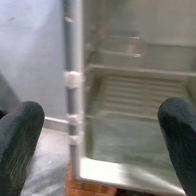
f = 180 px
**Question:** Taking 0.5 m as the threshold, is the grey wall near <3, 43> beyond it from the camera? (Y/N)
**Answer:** Y.

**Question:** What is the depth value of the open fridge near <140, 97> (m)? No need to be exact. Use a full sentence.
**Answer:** Along the camera's viewing axis, the open fridge near <140, 97> is 0.65 m out.

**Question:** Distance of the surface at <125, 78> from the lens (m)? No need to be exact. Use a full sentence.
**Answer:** The estimated depth of the surface at <125, 78> from the camera is 0.75 m.

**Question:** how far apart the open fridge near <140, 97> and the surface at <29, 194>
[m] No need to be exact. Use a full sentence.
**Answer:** As the crow flies, the open fridge near <140, 97> to the surface at <29, 194> is 0.67 m.

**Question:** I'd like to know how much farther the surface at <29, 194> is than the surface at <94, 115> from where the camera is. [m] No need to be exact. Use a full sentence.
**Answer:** The distance from the camera to the surface at <29, 194> minus the distance to the surface at <94, 115> comes out to 0.25 m.

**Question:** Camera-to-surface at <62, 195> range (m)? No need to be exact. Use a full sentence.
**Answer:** Relative to the camera, the surface at <62, 195> sits at a depth of 0.84 m.

